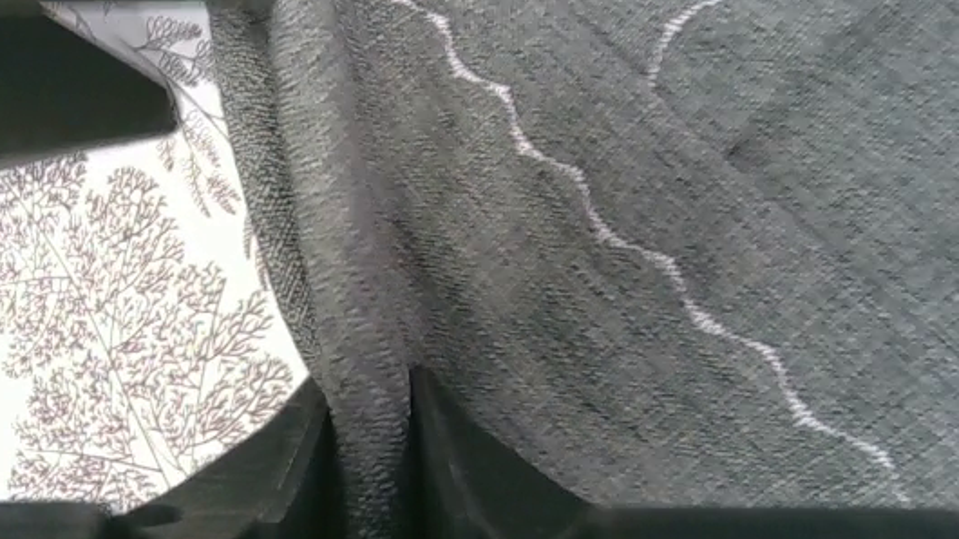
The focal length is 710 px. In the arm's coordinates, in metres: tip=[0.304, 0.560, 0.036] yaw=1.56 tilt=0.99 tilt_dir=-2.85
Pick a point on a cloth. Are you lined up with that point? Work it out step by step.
Cloth: pixel (594, 122)
Going straight down, the gripper lands at: (393, 380)
Offset right in the image ≈ 0.044 m
Offset up in the image ≈ 0.051 m
Image right, in the arm's axes = (cos(yaw), sin(yaw)) = (cos(1.56), sin(1.56)) = (0.011, 1.000)
Image up, in the arm's axes = (-sin(yaw), cos(yaw)) = (-1.000, 0.011)
Move = offset right · image right + offset up · image up = 0.044 · (0.011, 1.000) + 0.051 · (-1.000, 0.011) = (-0.051, 0.045) m
New position = tip + move = (0.304, 0.560) + (-0.051, 0.045) = (0.253, 0.605) m
Distance to move = √((-0.051)² + 0.045²) = 0.068 m
Lined up (within 0.02 m)? 0.068 ≥ 0.02, so no
